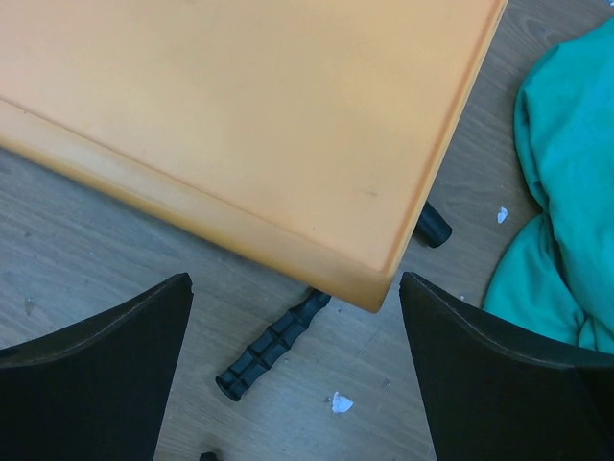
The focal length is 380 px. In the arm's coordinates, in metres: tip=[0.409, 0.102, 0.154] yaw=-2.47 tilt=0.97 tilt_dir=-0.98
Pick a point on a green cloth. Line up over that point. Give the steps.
Green cloth: pixel (553, 280)
Going straight down, the gripper lands at: (294, 282)
Offset right in the image: about 0.209 m
Offset up in the image: about -0.005 m
Image right, in the arm's axes = (cos(yaw), sin(yaw)) = (cos(-2.47), sin(-2.47)) = (-0.783, -0.622)
Image up, in the arm's axes = (-sin(yaw), cos(yaw)) = (0.622, -0.783)
Move = offset right * image right + offset up * image up = 0.209 * (-0.783, -0.622) + (-0.005) * (0.622, -0.783) = (-0.167, -0.126) m
Goal = tip + move = (0.409, 0.102) + (-0.167, -0.126) = (0.242, -0.024) m
Distance to move = sqrt((-0.167)^2 + (-0.126)^2) = 0.209 m
Already lined up (within 0.02 m)? 0.209 >= 0.02, so no
